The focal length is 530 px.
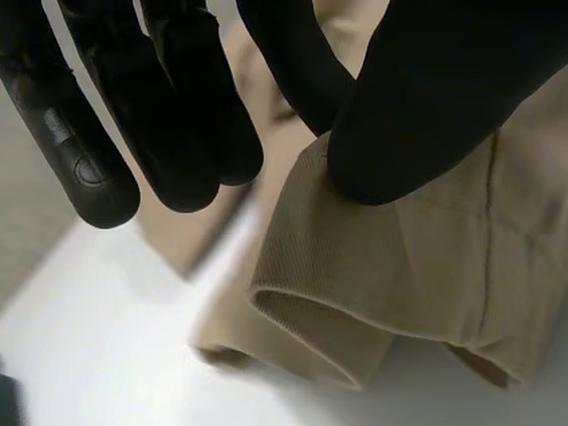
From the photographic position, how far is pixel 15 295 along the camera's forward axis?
2.159 feet

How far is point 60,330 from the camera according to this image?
42.6 centimetres

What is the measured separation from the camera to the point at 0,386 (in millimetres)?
400

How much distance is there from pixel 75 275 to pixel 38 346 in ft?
0.269

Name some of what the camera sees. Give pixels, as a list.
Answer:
- leg hem (352, 319)

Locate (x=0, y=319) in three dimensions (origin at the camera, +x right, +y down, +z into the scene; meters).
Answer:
(-0.353, 0.133, 0.629)

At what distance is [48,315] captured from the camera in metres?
0.479

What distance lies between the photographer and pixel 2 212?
63.4 cm

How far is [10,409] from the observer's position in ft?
1.214

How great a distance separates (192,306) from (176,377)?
0.047 meters

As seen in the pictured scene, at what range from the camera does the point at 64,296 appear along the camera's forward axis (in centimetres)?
48.2

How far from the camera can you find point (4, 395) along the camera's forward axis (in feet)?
1.269

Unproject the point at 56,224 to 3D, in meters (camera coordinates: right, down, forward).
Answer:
(-0.296, 0.015, 0.666)
